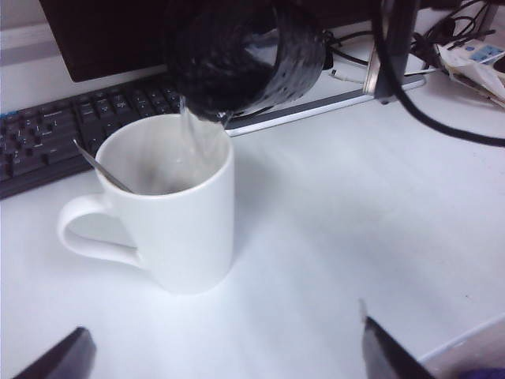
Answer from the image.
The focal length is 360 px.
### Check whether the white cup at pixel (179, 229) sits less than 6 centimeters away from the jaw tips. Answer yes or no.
no

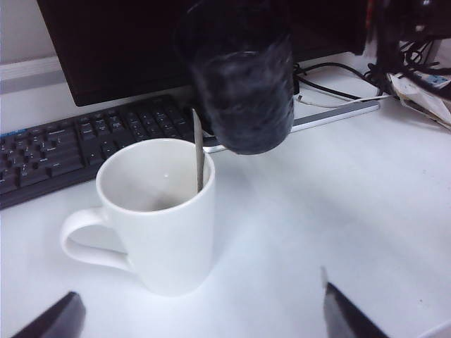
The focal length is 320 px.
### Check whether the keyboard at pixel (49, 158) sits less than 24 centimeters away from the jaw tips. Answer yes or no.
no

